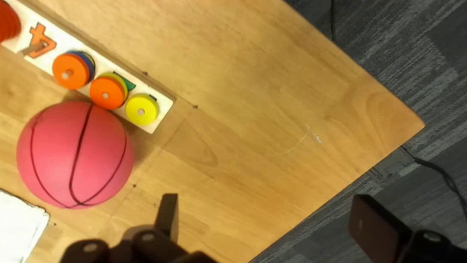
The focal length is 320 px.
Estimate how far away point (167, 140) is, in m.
0.411
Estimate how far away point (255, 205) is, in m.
0.464
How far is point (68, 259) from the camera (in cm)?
10.1
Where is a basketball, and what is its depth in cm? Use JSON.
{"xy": [75, 149], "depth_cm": 30.1}
